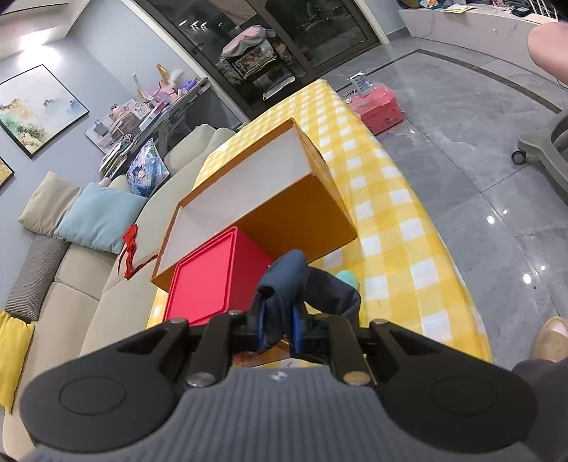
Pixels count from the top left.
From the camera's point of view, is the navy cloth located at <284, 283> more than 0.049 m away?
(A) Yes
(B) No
(A)
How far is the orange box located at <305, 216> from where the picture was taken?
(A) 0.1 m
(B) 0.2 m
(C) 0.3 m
(C)
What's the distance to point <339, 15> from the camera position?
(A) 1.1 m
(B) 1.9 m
(B)
